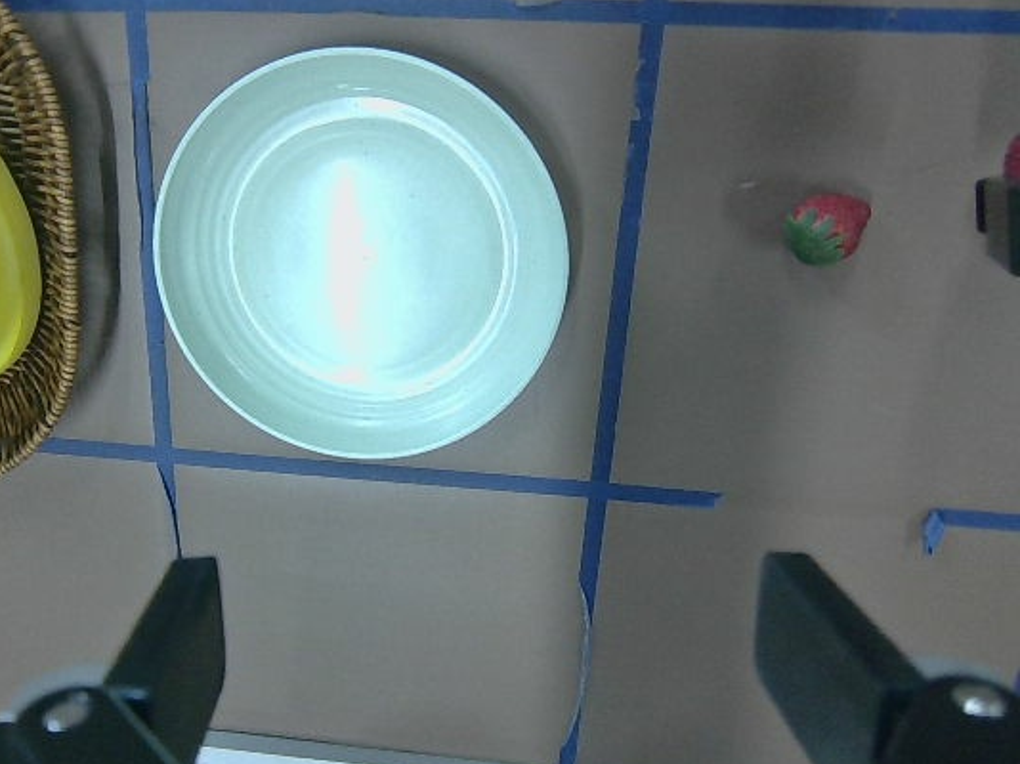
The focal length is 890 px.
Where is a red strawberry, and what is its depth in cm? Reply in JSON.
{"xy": [826, 226], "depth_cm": 38.6}
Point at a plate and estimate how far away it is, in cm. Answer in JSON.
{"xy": [363, 260], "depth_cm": 43.8}
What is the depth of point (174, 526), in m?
0.509
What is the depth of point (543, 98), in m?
0.409
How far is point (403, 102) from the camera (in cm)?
40.3
